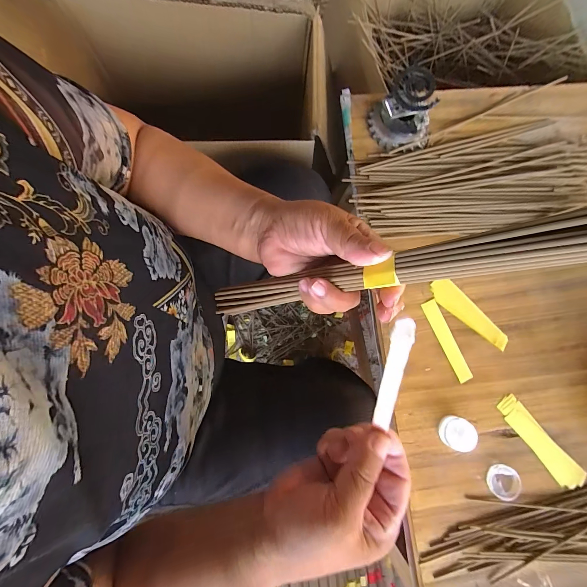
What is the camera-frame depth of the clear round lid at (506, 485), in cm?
35.0
